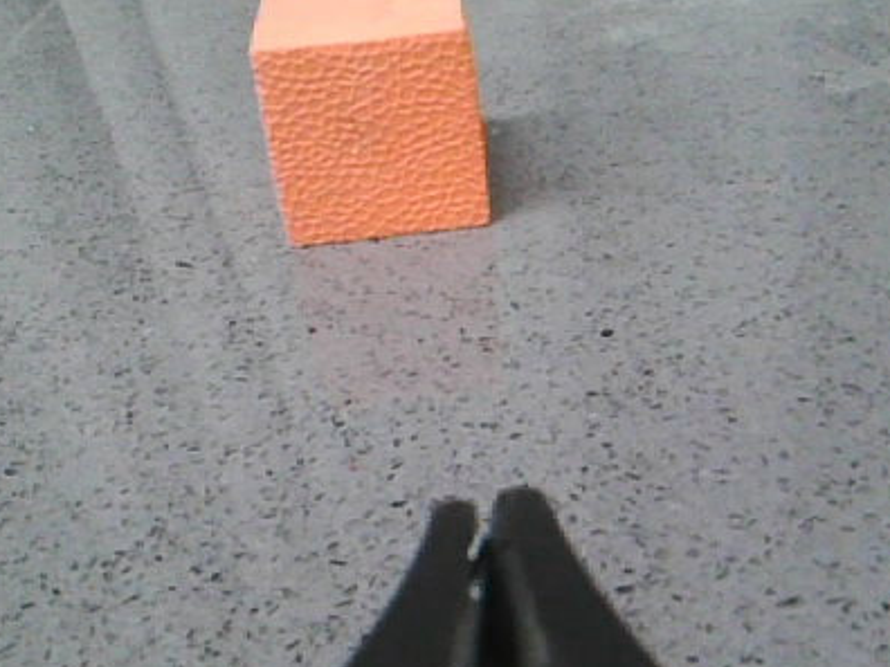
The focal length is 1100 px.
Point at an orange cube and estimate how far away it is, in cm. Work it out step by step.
Position in the image: (374, 102)
Endpoints: (264, 118), (478, 93)
Apparent span = √((478 - 264)² + (118 - 93)²) = 215 px
Physical span ≈ 5.8 cm
Distance from the camera = focal length · physical span / apparent span = 1100 · 5.8 / 215 = 29.7 cm
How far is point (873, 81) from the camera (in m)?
0.389
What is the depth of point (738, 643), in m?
0.186
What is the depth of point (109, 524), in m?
0.225
